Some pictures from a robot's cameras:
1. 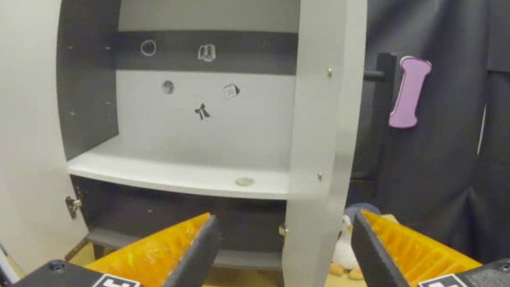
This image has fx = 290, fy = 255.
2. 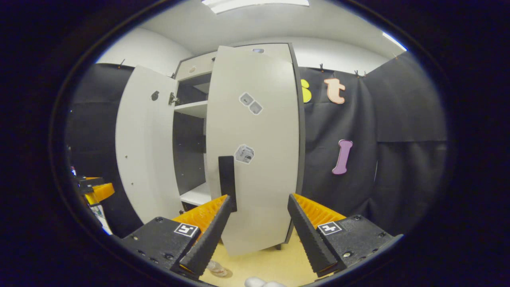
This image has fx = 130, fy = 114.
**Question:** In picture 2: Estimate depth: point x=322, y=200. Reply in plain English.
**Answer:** Depth: 90.0 cm.

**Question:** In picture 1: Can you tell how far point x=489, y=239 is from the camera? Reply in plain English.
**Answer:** Around 90.3 cm.

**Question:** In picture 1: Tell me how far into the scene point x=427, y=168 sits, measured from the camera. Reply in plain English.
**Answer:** Somewhere near 105.1 cm.

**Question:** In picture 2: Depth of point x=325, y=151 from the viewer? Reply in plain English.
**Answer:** It's roughly 89.3 cm from the lens.

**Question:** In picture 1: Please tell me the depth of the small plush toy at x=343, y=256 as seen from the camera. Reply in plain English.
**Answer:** It's roughly 73.5 cm from the lens.

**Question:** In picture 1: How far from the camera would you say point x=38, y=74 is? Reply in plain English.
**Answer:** It's roughly 39.0 cm from the lens.

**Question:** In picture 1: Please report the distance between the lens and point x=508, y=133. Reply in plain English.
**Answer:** Maybe 80.0 cm.

